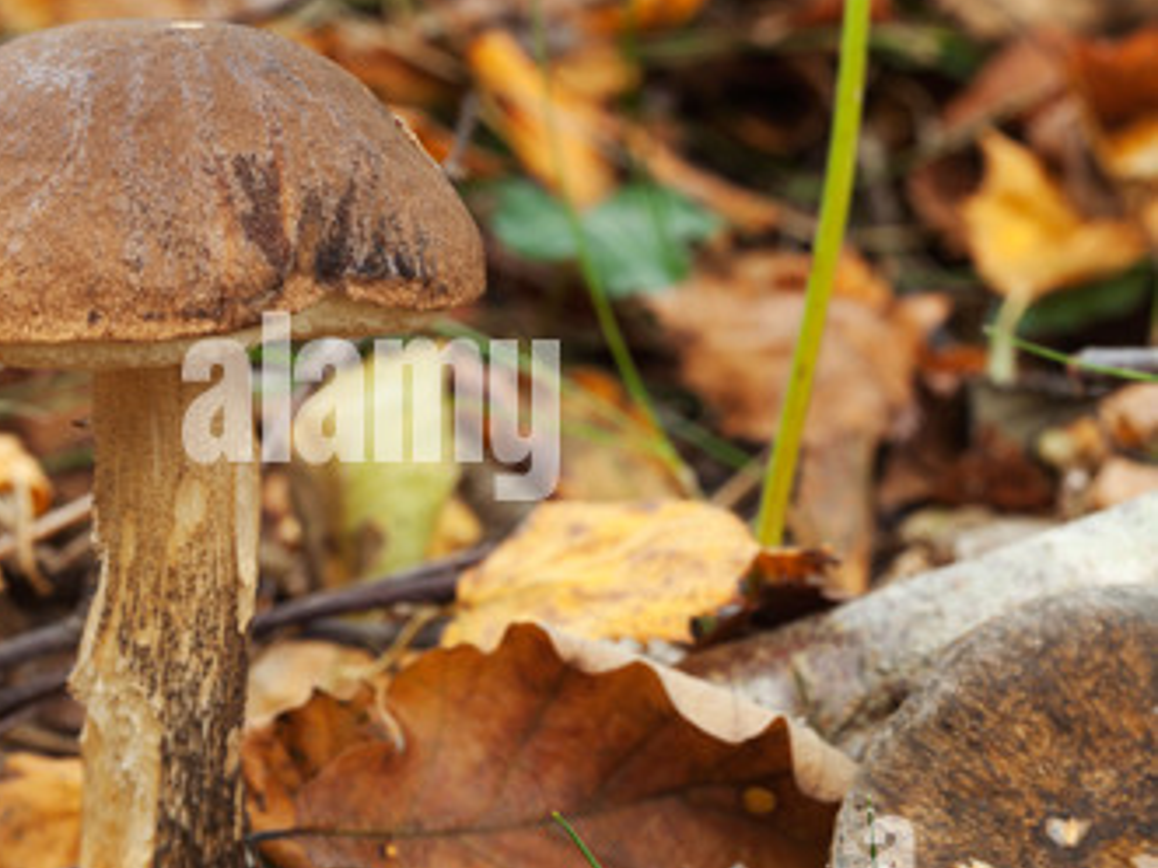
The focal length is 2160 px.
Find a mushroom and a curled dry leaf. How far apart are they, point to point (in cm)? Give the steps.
Mushroom: at (124, 288), depth: about 25.7 cm
Curled dry leaf: at (533, 761), depth: about 31.4 cm
Difference in the image plane: about 8.4 cm
Depth difference = 31.4 - 25.7 = 5.7 cm
Total distance = sqrt(difference in the image plane^2 + depth difference^2) = sqrt(8.4^2 + 5.7^2) = 10.2 cm
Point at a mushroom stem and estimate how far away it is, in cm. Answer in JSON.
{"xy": [162, 652], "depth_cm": 30.2}
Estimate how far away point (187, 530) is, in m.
0.298
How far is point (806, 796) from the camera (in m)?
0.300
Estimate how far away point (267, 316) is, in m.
0.266
